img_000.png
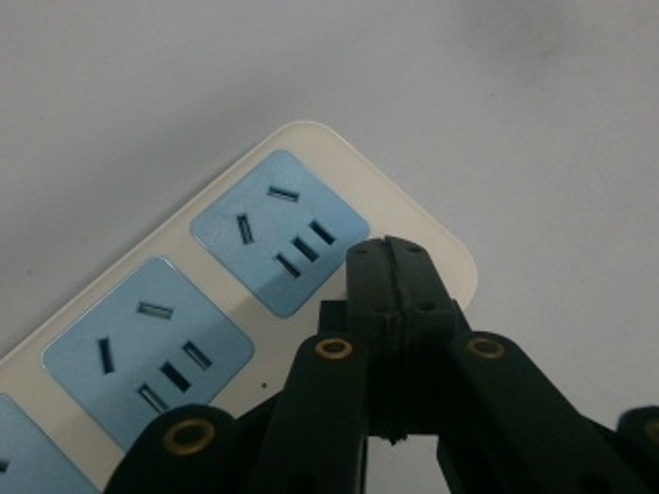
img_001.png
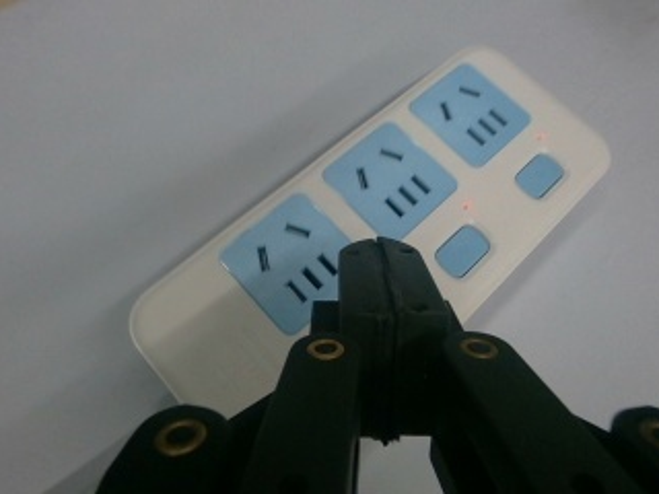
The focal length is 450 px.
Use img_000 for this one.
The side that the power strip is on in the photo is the left.
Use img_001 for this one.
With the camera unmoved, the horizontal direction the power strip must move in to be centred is left.
